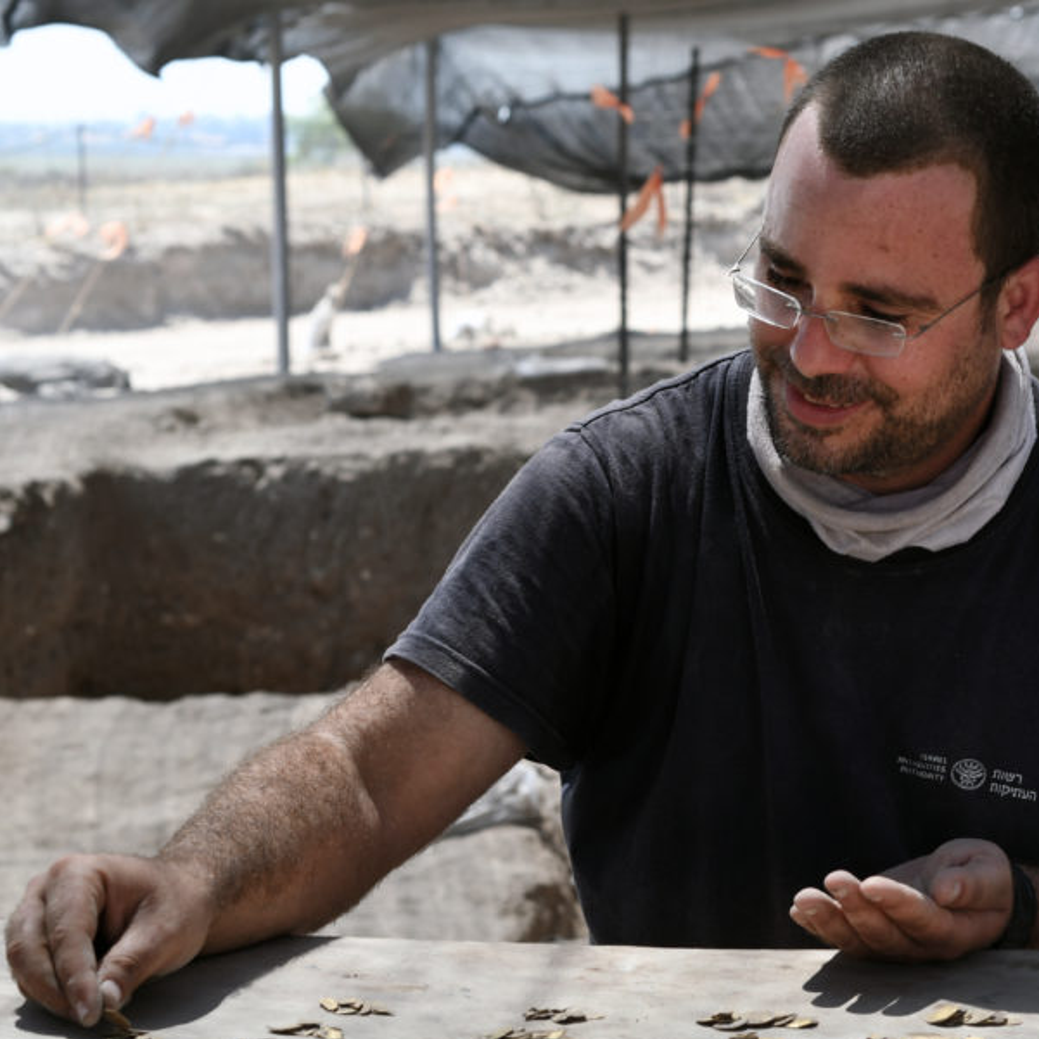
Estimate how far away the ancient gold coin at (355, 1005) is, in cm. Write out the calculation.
Edges: (320, 1007), (391, 1010)
True size: about 3.7 cm
Size in the image = sqrt((391 - 320)^2 + (1010 - 1007)^2) = 71 px
Focal length: about 3690 px
Distance from the camera = focal length * true size / size in the image = 3690 * 3.7 / 71 = 192.3 cm
